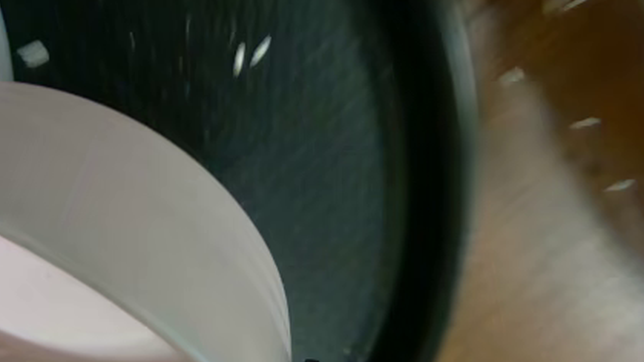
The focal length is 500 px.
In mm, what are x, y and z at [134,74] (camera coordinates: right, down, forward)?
(-57, -32, 150)

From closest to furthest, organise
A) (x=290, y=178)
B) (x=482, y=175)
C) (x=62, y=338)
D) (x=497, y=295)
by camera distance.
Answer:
(x=62, y=338) < (x=290, y=178) < (x=482, y=175) < (x=497, y=295)

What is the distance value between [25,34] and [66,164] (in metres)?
0.088

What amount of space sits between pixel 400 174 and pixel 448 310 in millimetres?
55

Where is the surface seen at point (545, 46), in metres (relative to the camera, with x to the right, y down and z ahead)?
(0.080, -0.048, 0.186)

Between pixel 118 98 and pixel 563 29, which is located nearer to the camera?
pixel 118 98

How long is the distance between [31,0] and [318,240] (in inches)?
4.62

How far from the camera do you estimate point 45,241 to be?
5.9cm

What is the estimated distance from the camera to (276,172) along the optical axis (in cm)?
17.2

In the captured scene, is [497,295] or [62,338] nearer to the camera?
[62,338]

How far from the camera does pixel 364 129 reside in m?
0.175

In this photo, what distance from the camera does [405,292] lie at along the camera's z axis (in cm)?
19.7

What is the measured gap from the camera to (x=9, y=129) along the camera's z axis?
0.248 ft

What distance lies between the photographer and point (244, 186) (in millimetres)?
170

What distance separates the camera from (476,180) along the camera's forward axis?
195mm

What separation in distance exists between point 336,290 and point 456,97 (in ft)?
0.274

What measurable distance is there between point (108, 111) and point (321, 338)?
0.128 m

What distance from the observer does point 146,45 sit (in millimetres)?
149

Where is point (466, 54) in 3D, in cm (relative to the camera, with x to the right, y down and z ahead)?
(5.0, -4.4, 17.9)

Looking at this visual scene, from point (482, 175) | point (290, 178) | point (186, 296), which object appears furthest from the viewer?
point (482, 175)

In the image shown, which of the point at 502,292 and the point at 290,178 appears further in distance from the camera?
the point at 502,292

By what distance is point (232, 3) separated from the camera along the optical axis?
15.2 centimetres

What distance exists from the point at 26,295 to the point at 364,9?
5.31 inches
